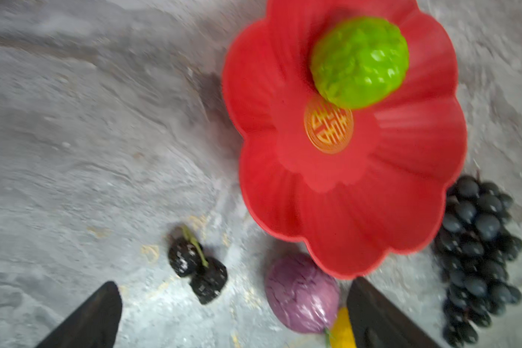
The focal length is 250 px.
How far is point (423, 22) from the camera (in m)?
0.244
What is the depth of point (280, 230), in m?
0.190
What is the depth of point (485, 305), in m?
0.276
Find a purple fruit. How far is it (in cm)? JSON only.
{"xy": [301, 293], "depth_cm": 19.4}
